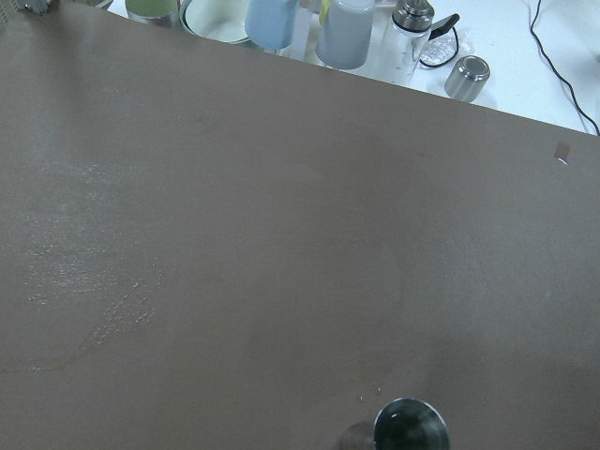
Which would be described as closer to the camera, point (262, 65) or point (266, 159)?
point (266, 159)

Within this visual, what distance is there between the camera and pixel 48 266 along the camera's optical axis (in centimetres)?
37.7

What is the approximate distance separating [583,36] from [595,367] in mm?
722

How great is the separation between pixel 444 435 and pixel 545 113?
57.3 centimetres

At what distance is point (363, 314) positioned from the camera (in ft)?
1.243

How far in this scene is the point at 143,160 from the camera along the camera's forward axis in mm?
447

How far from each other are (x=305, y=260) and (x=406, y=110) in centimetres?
23.9

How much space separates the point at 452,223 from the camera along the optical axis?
0.437 metres

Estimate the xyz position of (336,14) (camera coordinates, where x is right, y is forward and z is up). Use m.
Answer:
(0.043, 0.529, 0.258)

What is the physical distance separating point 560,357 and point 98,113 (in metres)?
0.511

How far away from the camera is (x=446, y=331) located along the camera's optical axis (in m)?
0.377

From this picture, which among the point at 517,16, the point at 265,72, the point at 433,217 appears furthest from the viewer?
the point at 517,16

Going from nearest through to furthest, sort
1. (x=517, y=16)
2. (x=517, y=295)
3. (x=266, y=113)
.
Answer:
1. (x=517, y=295)
2. (x=266, y=113)
3. (x=517, y=16)

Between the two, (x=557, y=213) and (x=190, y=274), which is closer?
(x=190, y=274)

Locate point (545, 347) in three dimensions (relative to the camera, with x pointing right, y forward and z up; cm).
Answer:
(21.2, 37.6, -10.4)

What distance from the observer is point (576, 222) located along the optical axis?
451 mm

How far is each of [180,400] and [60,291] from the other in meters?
0.141

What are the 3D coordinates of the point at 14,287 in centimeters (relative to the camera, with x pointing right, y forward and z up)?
(-24.0, 36.5, -5.0)

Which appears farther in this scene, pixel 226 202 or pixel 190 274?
pixel 226 202

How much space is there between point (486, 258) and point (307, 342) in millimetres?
193

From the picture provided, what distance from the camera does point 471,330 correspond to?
37.9 centimetres

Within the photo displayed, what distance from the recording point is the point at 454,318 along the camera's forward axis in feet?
1.258

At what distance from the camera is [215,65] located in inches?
20.98
